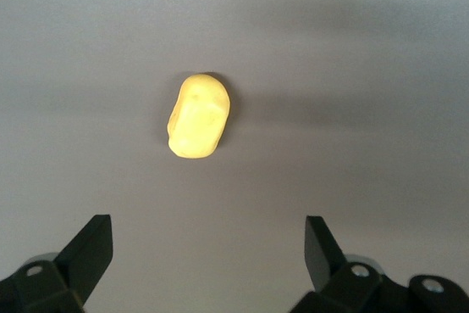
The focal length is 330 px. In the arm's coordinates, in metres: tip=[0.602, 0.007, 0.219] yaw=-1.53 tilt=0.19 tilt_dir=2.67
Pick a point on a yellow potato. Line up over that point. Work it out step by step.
Yellow potato: pixel (199, 115)
Where the gripper would land: (238, 120)
Error right in the picture: about -0.034 m
Error up in the picture: about 0.019 m
Picture right, in the arm's axes = (cos(yaw), sin(yaw)) = (cos(-1.53), sin(-1.53)) = (0.041, -0.999)
Picture up, in the arm's axes = (-sin(yaw), cos(yaw)) = (0.999, 0.041)
Move = error right * picture right + error up * picture up = -0.034 * (0.041, -0.999) + 0.019 * (0.999, 0.041) = (0.018, 0.035) m
Goal = tip + move = (0.602, 0.007) + (0.018, 0.035) = (0.620, 0.042) m
Distance to move = sqrt(0.018^2 + 0.035^2) = 0.039 m
Lined up to begin with (within 0.02 m)? 0.039 >= 0.02, so no
